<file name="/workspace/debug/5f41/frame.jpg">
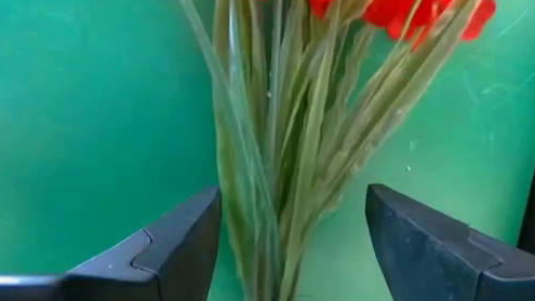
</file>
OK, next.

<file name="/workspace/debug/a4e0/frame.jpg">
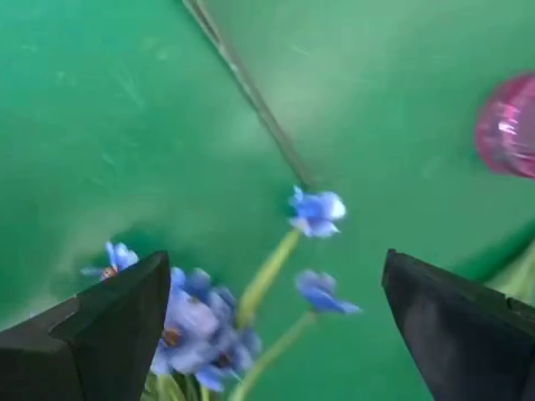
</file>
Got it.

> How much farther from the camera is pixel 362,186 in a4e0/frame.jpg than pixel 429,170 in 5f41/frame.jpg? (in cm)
8.2 centimetres
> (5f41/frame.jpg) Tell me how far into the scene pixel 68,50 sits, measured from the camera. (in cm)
10.6 centimetres
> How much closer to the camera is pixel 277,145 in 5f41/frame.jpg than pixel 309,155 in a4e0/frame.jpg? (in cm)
10.0 centimetres
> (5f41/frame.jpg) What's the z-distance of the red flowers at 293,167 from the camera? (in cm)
10.7 centimetres
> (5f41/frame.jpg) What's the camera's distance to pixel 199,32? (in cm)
11.4 centimetres
